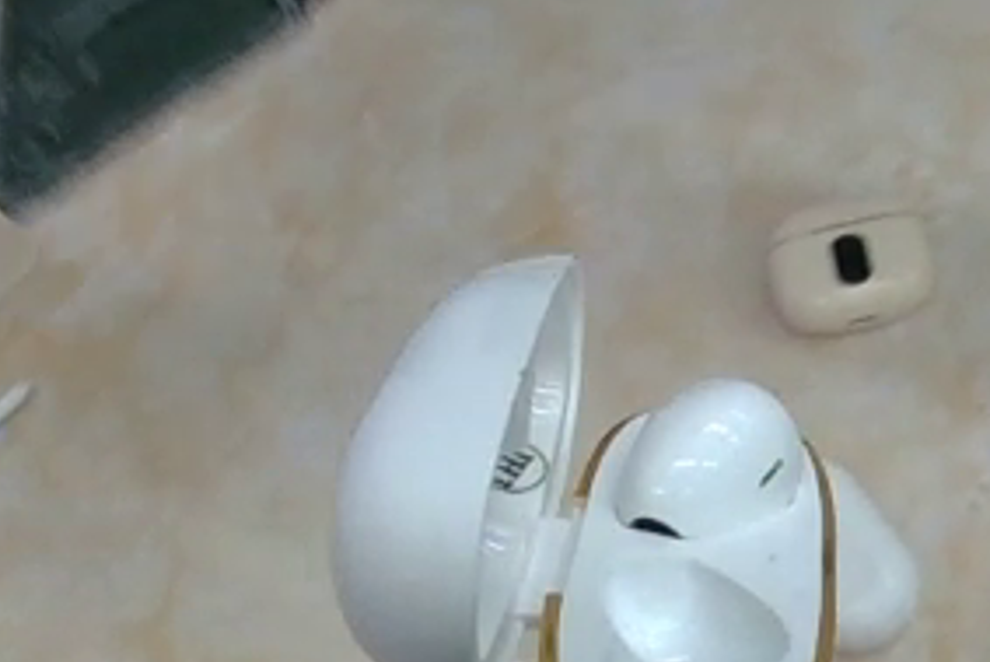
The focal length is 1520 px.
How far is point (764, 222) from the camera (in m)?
0.533
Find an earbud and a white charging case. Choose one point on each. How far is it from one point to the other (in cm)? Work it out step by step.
Earbud: pixel (711, 474), depth ≈ 12.0 cm
White charging case: pixel (495, 576), depth ≈ 11.6 cm
Difference in the image plane ≈ 1.8 cm
Depth difference = 12.0 - 11.6 = 0.4 cm
Distance = √(difference in the image plane² + depth difference²) = √(1.8² + 0.4²) = 1.8 cm
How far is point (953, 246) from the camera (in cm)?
51.5
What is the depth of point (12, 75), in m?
0.317
